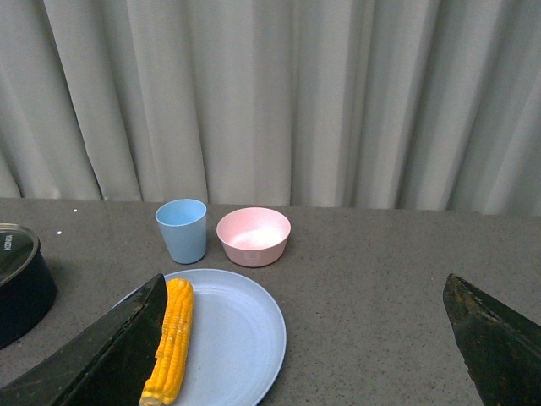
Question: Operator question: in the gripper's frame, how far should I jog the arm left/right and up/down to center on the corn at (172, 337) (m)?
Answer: Left by 0.115 m and down by 0.234 m

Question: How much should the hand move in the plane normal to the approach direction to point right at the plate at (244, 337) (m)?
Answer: Left by 0.041 m and down by 0.274 m

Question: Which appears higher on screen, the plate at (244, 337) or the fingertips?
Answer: The fingertips

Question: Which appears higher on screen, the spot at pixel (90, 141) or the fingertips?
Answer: The spot at pixel (90, 141)

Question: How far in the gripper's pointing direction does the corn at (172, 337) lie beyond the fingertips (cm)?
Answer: Around 16.7 cm

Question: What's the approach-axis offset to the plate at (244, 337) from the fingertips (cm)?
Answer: Around 19.9 cm

